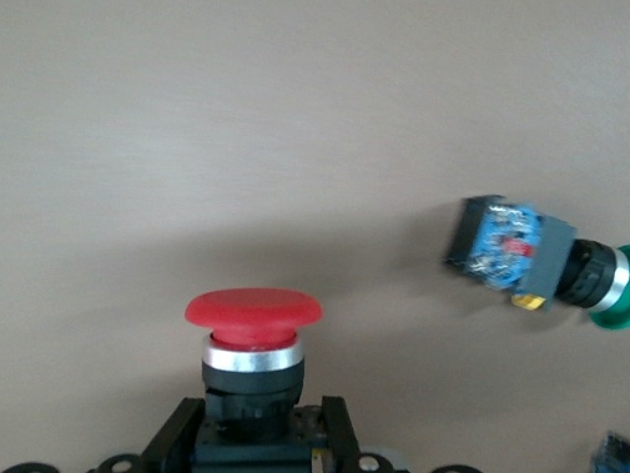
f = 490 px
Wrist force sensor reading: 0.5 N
Query: Give me the direct distance from the red button @ (252,333) to the point at (6,406).
Result: roughly 14.5cm
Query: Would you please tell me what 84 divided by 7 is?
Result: It is 12
Query: Find out if the point at (231,441) is farther than 30cm from the camera
Result: no
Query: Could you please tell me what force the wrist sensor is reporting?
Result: 0.5 N
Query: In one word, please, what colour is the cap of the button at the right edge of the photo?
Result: Green
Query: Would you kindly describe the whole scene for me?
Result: A red mushroom-shaped push button with a black body stands upright near the bottom of the view, with black parts around its base. To the right, a push button with a green cap and a blue and grey block lies on its side, and part of another dark item shows in the lower right corner. The background is a plain, pale greyish surface with soft shadows.
Query: i need the depth for the red button @ (252,333)
Result: roughly 13.4cm
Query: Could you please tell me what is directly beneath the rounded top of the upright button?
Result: A silver-coloured ring
